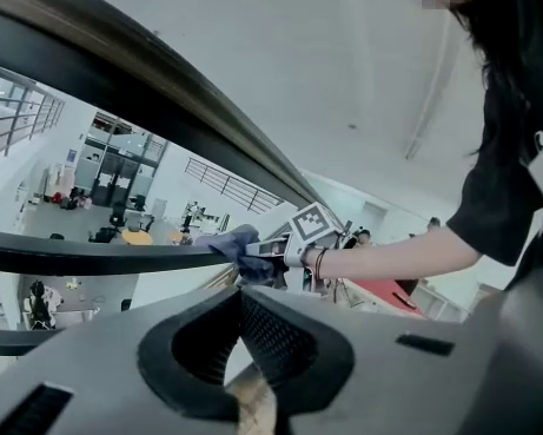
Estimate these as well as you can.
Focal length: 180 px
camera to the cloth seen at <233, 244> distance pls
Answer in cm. 40 cm
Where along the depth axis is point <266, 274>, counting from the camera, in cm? 39 cm
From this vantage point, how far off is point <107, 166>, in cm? 534 cm
